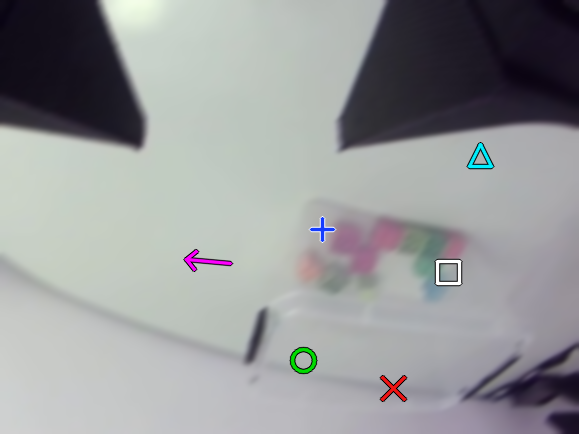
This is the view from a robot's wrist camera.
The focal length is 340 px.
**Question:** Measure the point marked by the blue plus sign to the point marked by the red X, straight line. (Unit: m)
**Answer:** 0.236

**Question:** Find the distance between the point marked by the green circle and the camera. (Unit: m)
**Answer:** 0.383

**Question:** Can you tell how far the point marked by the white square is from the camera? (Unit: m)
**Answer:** 0.334

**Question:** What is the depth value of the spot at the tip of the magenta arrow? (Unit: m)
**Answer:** 0.462

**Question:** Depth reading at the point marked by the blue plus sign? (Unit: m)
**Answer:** 0.338

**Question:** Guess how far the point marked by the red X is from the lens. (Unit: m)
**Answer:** 0.380

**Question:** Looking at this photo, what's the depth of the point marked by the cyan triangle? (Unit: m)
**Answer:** 0.343

